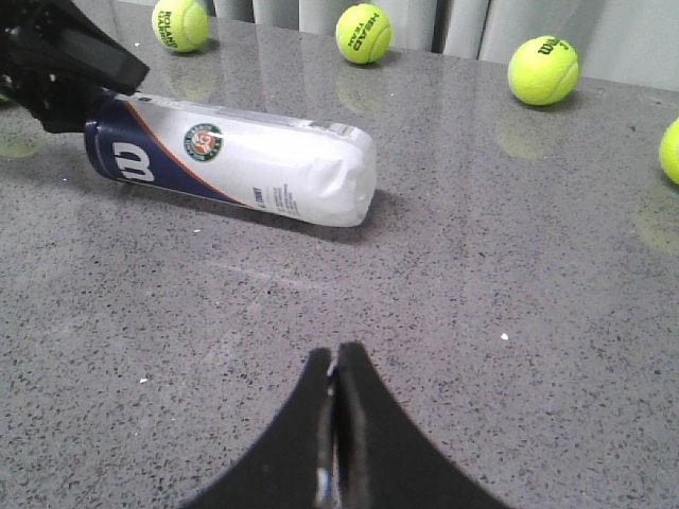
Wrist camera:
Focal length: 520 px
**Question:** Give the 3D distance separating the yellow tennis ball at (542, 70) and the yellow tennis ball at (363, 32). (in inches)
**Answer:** 8.0 inches.

